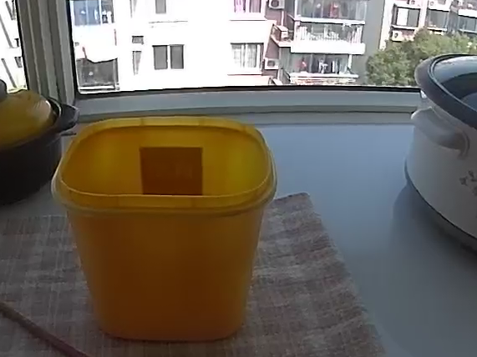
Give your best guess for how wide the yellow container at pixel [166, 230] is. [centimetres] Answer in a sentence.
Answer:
The width of the yellow container at pixel [166, 230] is 12.8 cm.
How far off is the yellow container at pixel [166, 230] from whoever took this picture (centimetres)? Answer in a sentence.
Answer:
The yellow container at pixel [166, 230] lies at roughly 33.5 cm from the camera.
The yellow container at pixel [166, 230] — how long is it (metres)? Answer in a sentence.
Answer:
The true length of the yellow container at pixel [166, 230], not its pixel size, is 0.182 m.
